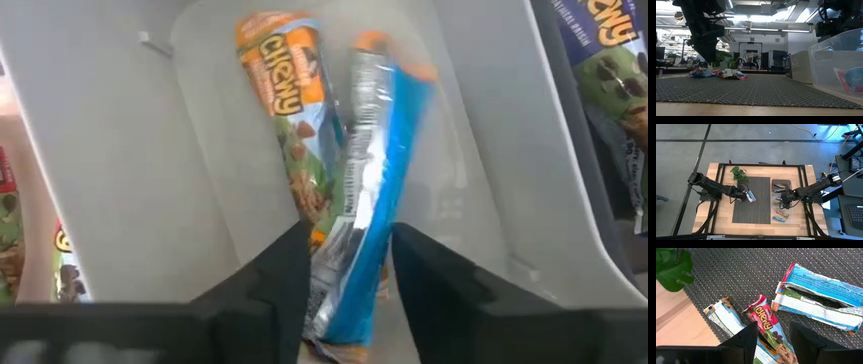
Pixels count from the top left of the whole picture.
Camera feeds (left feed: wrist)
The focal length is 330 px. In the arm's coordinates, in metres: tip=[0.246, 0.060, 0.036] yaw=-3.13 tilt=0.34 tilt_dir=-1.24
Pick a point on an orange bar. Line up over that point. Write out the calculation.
Orange bar: at (289, 111)
Spot straight below the gripper: (354, 238)
Gap right in the image ≈ -0.025 m
Gap up in the image ≈ 0.045 m
Image right, in the arm's axes = (cos(yaw), sin(yaw)) = (cos(-3.13), sin(-3.13)) = (-1.000, -0.012)
Image up, in the arm's axes = (-sin(yaw), cos(yaw)) = (0.012, -1.000)
Move = gap right × image right + gap up × image up = -0.025 × (-1.000, -0.012) + 0.045 × (0.012, -1.000) = (0.026, -0.045) m
Target = tip + move = (0.246, 0.060) + (0.026, -0.045) = (0.272, 0.015) m
Distance to move = √(0.026² + (-0.045)²) = 0.052 m
Already lined up (within 0.02 m)? 0.052 ≥ 0.02, so no
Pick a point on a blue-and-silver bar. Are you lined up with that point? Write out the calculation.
Blue-and-silver bar: at (369, 192)
Spot straight below the gripper: (354, 238)
Gap right in the image ≈ 0.005 m
Gap up in the image ≈ 0.016 m
Image right, in the arm's axes = (cos(yaw), sin(yaw)) = (cos(-3.13), sin(-3.13)) = (-1.000, -0.012)
Image up, in the arm's axes = (-sin(yaw), cos(yaw)) = (0.012, -1.000)
Move = gap right × image right + gap up × image up = 0.005 × (-1.000, -0.012) + 0.016 × (0.012, -1.000) = (-0.005, -0.016) m
Target = tip + move = (0.246, 0.060) + (-0.005, -0.016) = (0.241, 0.044) m
Distance to move = √((-0.005)² + (-0.016)²) = 0.017 m
Lined up (within 0.02 m)? 0.017 < 0.02, so yes
